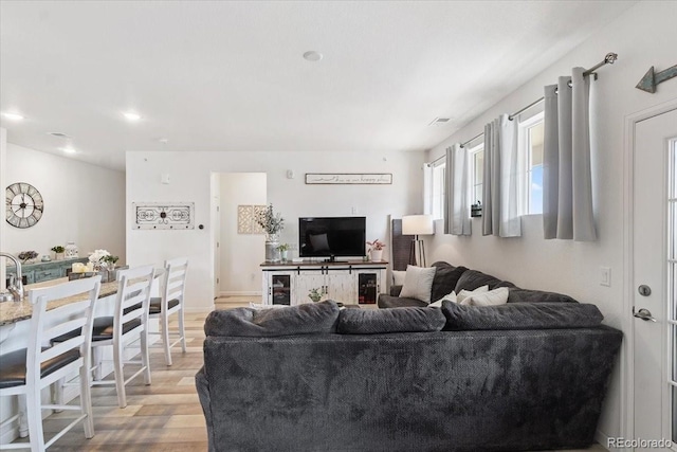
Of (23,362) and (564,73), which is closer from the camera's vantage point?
(23,362)

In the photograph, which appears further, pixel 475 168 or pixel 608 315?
pixel 475 168

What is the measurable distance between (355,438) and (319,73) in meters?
2.58

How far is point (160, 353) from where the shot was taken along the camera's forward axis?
3.56 m

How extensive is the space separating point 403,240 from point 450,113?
226 centimetres

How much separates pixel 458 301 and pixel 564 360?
879 millimetres

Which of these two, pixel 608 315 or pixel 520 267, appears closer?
pixel 608 315

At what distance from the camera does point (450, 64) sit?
2.48 m

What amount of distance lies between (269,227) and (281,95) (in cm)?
240

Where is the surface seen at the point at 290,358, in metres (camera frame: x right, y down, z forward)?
(-0.26, 0.71, 1.74)

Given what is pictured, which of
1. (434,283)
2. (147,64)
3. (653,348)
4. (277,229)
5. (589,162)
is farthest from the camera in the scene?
(277,229)

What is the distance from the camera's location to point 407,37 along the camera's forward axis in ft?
6.96

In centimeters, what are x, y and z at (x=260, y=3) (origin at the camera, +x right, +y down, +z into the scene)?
(-44, -125, 181)

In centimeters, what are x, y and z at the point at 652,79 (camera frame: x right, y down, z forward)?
(166, -77, 170)

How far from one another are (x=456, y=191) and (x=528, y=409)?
2.53 metres

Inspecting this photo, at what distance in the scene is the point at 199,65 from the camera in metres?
2.50

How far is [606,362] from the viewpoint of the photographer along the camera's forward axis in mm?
1847

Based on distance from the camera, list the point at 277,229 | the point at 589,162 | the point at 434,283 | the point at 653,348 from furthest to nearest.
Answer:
the point at 277,229
the point at 434,283
the point at 589,162
the point at 653,348

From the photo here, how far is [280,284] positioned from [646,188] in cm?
408

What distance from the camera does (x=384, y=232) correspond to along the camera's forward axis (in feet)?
17.6

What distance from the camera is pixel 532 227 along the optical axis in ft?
8.90

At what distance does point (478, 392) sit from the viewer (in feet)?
5.89

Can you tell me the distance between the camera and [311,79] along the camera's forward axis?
9.00ft
